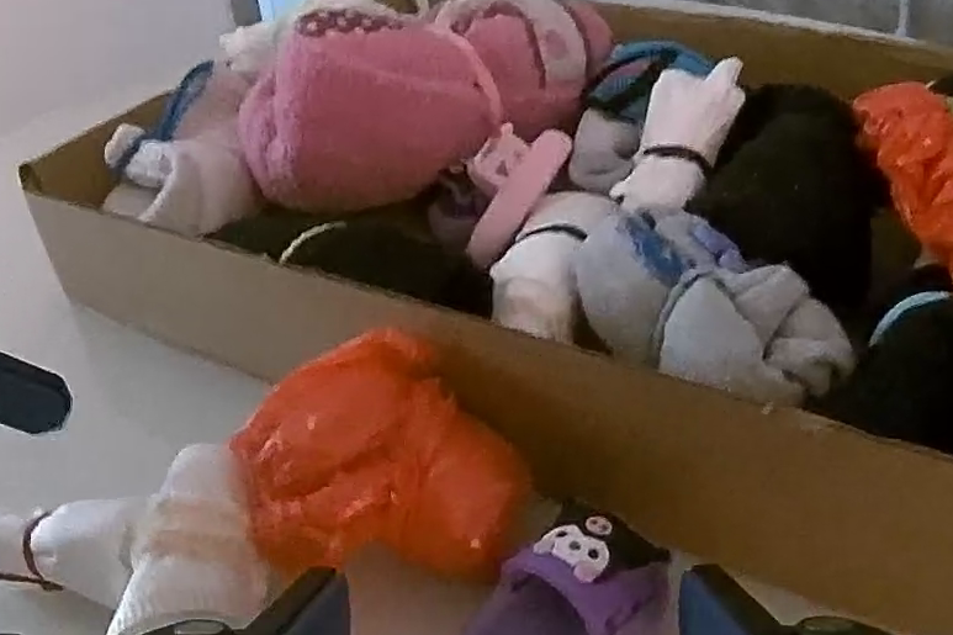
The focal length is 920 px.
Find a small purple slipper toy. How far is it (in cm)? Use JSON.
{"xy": [580, 598], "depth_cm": 15.7}
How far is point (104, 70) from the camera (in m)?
1.442
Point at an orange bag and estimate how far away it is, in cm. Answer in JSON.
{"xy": [360, 448], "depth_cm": 17.6}
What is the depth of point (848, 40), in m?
0.320
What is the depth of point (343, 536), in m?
0.172
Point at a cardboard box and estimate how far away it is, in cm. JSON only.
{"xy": [901, 536], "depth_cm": 15.0}
